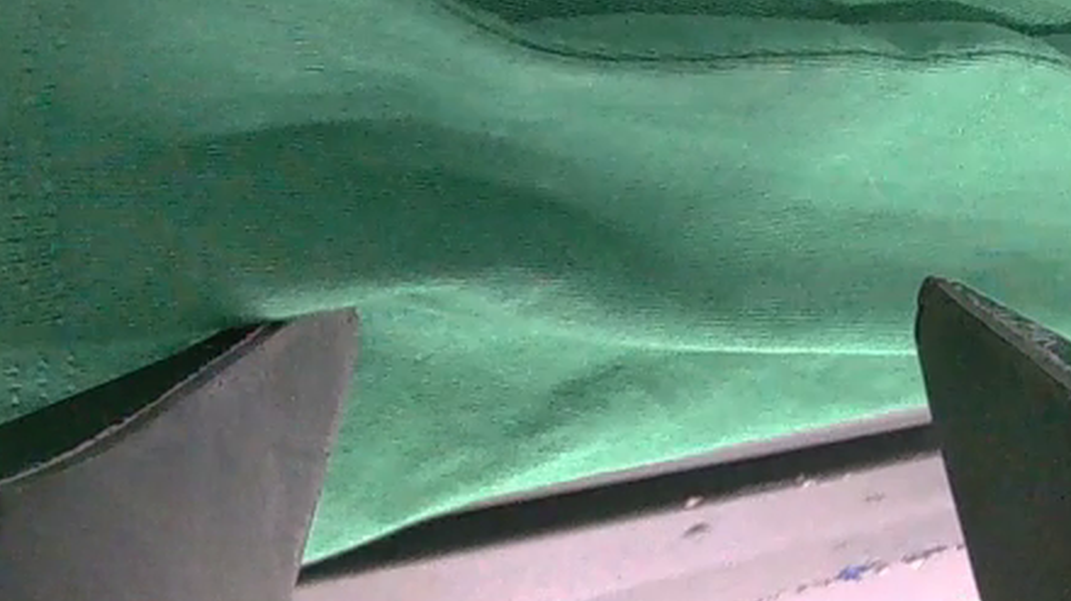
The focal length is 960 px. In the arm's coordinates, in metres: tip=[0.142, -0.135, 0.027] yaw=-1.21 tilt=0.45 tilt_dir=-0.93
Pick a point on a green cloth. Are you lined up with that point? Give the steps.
Green cloth: at (636, 76)
Where the gripper would land: (621, 299)
Gap right in the image ≈ 0.005 m
Gap up in the image ≈ 0.039 m
Image right, in the arm's axes = (cos(yaw), sin(yaw)) = (cos(-1.21), sin(-1.21)) = (0.353, -0.936)
Image up, in the arm's axes = (-sin(yaw), cos(yaw)) = (0.936, 0.353)
Move = gap right · image right + gap up · image up = 0.005 · (0.353, -0.936) + 0.039 · (0.936, 0.353) = (0.038, 0.009) m
Goal = tip + move = (0.142, -0.135) + (0.038, 0.009) = (0.180, -0.126) m
Length of the move = √(0.038² + 0.009²) = 0.039 m
Lined up (within 0.02 m)? 0.039 ≥ 0.02, so no
